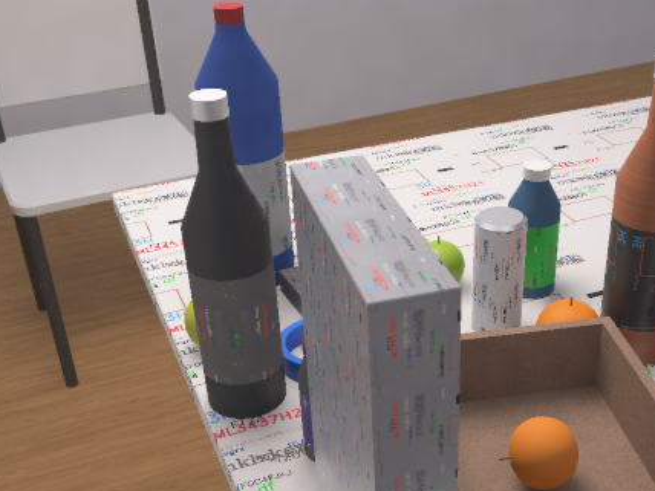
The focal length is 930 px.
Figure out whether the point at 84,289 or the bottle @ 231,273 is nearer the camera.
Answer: bottle @ 231,273
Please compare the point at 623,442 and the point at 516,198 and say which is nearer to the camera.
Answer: point at 623,442
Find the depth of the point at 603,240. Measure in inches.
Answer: 45.4
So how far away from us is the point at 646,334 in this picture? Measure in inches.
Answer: 35.3
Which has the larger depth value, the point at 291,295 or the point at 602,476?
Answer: point at 291,295
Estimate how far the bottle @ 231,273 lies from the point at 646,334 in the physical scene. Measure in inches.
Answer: 16.2
